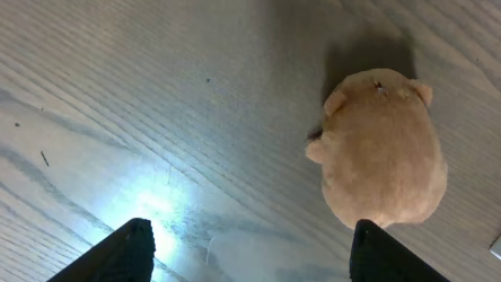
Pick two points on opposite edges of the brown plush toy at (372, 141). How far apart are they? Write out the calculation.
True size ≈ 10.2 cm
Endpoints: (359, 73), (389, 224)
Apparent size = sqrt((389 - 359)^2 + (224 - 73)^2) = 154 px
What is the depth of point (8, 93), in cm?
29.0
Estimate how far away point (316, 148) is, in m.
0.287
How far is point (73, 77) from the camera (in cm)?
29.1
